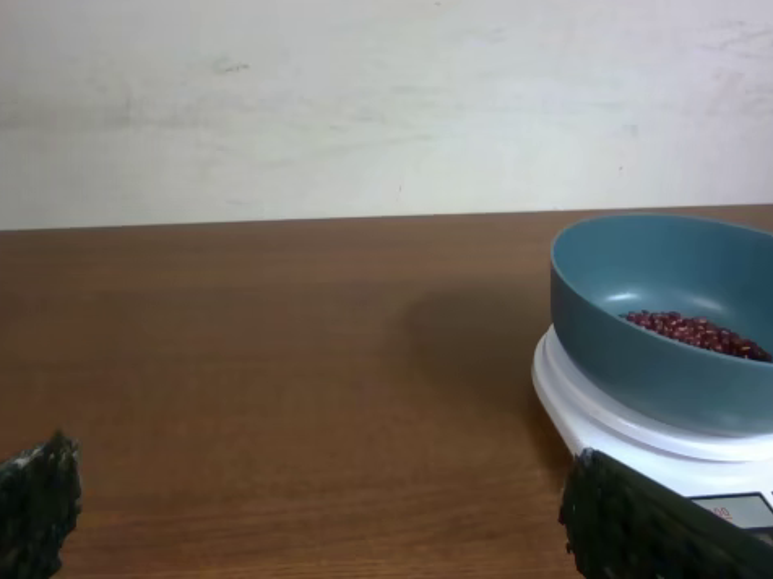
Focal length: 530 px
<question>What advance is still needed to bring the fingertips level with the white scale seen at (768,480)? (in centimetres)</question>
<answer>12.8 cm.</answer>
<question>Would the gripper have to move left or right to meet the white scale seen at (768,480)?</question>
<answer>Right.</answer>
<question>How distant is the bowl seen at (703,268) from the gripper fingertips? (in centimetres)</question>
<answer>36.8 cm.</answer>
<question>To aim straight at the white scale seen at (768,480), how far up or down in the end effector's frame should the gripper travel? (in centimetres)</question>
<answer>Down: 13.5 cm.</answer>
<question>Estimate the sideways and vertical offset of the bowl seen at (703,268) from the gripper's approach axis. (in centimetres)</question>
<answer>Right: 25.5 cm, down: 7.2 cm.</answer>
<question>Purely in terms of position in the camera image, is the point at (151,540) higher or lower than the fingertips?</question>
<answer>Lower.</answer>
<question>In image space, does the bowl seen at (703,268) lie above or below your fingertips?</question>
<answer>Above.</answer>
